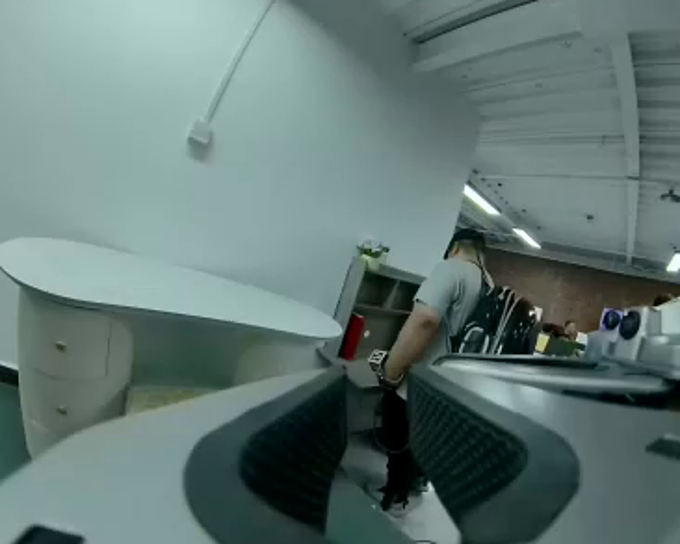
Tell me how far into the scene the spot at (244, 231) sits, measured from the camera. Report lengths in feet. No need to be exact. roughly 4 feet
Find any table. Give the pixel, then the depth in feet. Answer "N/A" if you can't see it. (149, 288), 3 feet
